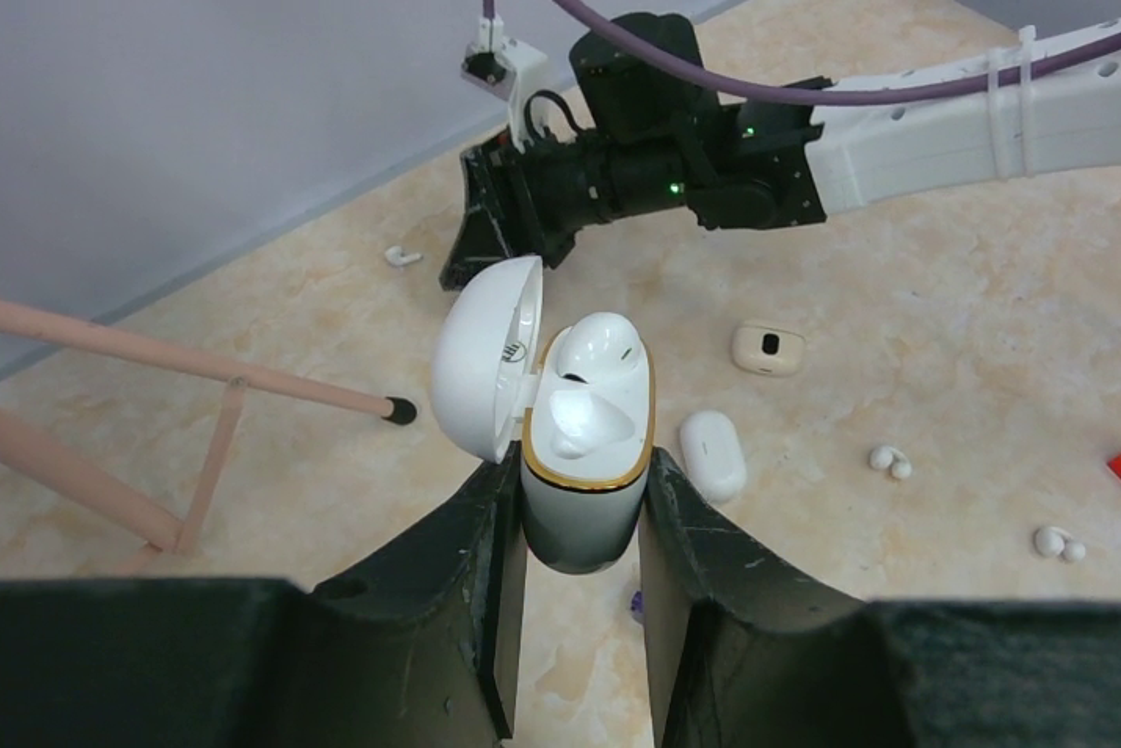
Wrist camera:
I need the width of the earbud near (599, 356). 0.6 inches.
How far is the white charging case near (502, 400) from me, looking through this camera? 4.6 inches.
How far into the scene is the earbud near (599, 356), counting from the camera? 4.8 inches.
